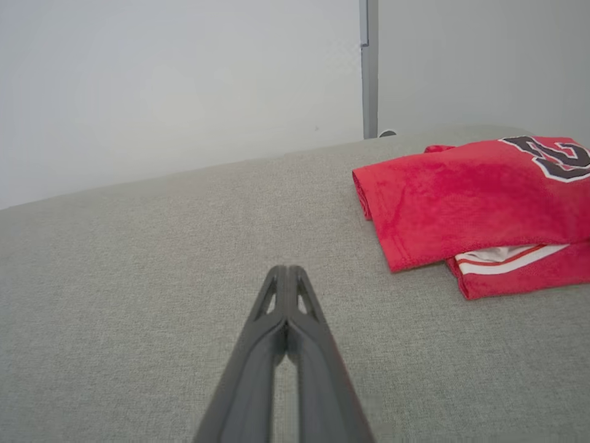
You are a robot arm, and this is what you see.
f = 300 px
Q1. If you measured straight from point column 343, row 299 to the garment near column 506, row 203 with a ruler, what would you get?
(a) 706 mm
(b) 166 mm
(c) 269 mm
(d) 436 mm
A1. b

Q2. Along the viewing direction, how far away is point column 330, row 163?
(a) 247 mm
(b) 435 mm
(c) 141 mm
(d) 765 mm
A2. b

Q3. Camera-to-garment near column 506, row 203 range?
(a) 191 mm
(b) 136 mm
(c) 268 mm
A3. c

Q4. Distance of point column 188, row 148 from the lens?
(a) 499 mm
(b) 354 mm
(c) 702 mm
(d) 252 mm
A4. c

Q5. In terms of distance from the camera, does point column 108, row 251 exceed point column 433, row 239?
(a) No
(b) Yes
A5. b

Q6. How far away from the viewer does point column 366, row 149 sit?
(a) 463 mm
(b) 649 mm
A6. a

